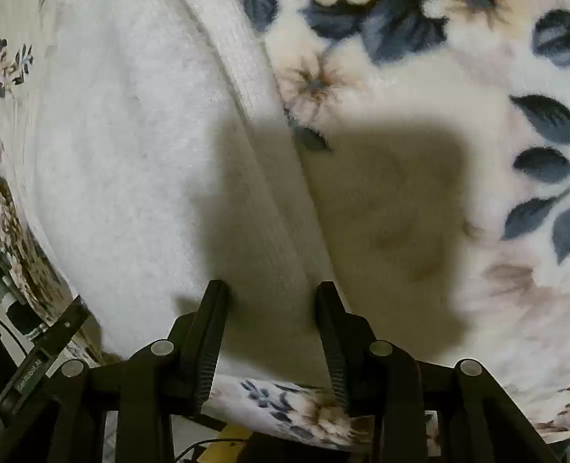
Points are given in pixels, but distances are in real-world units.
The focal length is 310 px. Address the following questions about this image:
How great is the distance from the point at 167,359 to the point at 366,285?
9.7 cm

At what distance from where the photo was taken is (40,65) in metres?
0.194

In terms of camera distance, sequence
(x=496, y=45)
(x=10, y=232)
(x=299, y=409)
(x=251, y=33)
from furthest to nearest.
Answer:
(x=10, y=232)
(x=299, y=409)
(x=251, y=33)
(x=496, y=45)

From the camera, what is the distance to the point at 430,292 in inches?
4.91

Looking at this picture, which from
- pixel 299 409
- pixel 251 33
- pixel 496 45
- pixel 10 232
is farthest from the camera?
pixel 10 232

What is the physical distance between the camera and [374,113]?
0.361ft

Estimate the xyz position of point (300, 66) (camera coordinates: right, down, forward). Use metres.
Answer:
(0.007, -0.070, 0.116)

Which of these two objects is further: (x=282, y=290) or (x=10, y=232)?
(x=10, y=232)

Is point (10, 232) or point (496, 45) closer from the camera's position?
point (496, 45)

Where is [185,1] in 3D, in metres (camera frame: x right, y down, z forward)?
(-0.044, -0.104, 0.104)

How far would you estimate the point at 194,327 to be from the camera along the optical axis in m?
0.093

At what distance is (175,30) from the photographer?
0.103 metres

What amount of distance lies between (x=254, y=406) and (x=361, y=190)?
281mm

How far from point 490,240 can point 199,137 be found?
0.126m

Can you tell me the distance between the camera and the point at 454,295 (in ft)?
0.389

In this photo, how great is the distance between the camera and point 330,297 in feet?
0.357

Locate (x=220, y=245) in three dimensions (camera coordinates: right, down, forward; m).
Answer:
(-0.027, 0.006, 0.128)

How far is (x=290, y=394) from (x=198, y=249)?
19.5cm

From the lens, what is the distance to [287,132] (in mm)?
126

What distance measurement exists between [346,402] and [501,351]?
100mm

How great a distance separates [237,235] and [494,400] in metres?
0.108

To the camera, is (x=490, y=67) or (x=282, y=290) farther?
(x=282, y=290)

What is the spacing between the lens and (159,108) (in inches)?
4.63
